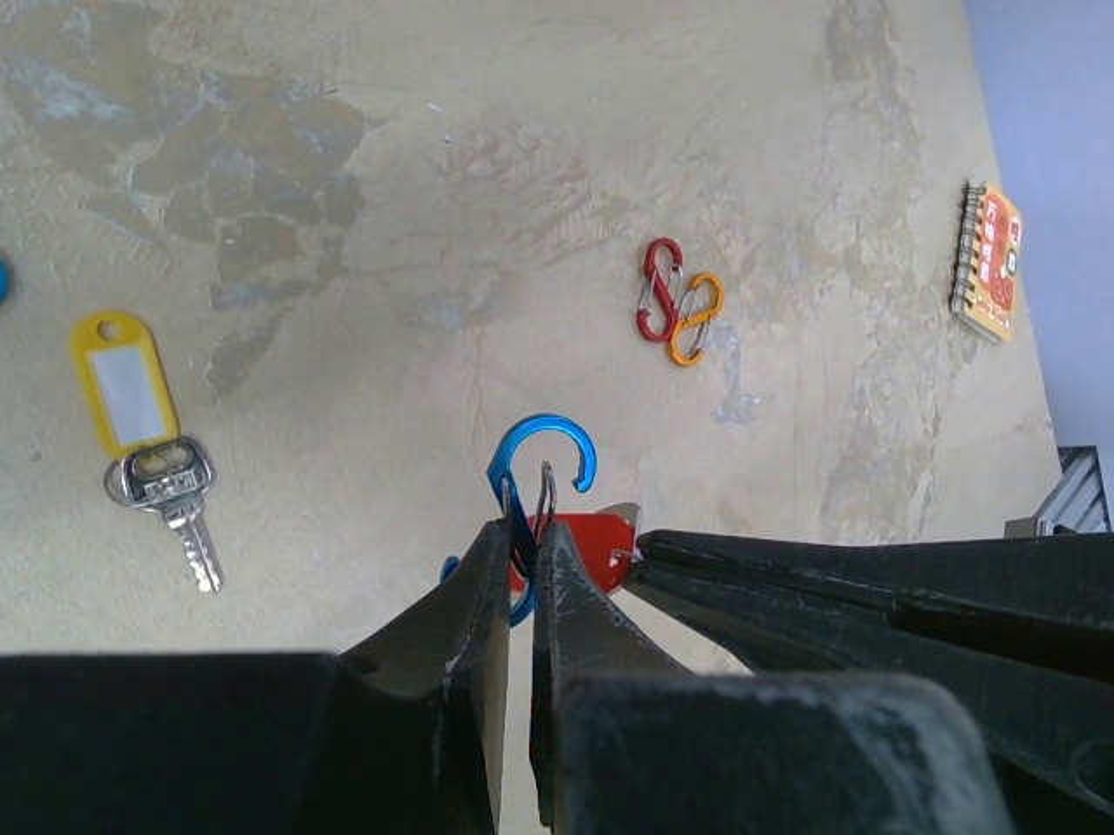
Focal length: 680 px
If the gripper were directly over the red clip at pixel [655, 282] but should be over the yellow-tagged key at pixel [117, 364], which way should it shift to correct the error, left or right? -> left
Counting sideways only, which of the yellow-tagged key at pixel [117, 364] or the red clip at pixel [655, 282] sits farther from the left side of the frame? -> the red clip
